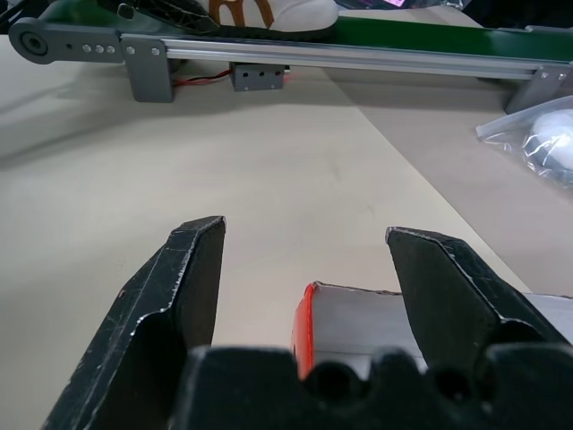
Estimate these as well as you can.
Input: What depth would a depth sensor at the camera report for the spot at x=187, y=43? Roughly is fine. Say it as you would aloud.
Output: thirty-two centimetres
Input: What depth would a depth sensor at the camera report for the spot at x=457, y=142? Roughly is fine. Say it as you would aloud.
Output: thirty-nine centimetres
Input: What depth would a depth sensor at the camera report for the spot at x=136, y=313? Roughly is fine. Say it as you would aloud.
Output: six centimetres
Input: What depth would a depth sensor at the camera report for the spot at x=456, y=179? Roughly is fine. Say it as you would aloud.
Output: thirty-five centimetres
